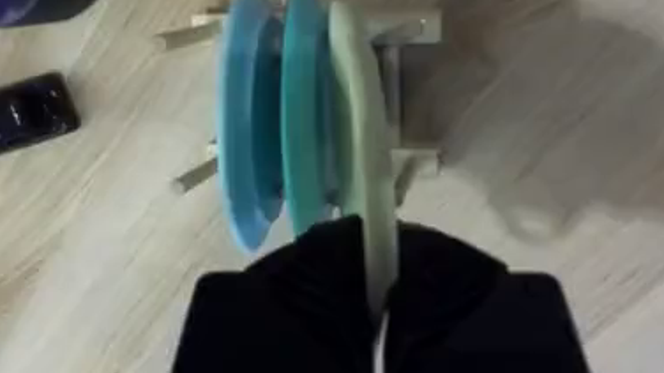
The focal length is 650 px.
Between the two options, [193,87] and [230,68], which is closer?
[230,68]

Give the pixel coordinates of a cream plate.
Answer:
[362, 126]

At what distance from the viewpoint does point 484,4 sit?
30.9cm

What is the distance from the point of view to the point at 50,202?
0.409 m

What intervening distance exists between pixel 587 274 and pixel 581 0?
5.54 inches

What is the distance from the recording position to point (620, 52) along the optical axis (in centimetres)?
29.9

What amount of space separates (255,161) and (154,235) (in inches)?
7.10

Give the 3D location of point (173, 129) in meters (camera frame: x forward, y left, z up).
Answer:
(0.373, 0.089, 0.032)

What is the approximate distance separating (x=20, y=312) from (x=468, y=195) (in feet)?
1.012

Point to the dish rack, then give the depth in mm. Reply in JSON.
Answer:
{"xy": [414, 29], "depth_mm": 304}

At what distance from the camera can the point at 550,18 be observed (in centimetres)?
30.3

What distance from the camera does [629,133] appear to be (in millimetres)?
309

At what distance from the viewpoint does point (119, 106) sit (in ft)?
1.238

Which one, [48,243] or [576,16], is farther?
[48,243]

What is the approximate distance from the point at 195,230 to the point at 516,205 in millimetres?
187

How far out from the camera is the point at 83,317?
0.431 metres

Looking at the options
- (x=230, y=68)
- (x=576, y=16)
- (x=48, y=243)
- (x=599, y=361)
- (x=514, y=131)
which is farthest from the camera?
(x=48, y=243)

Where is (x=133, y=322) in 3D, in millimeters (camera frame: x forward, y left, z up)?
(422, 127, -87)

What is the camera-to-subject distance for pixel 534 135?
321mm
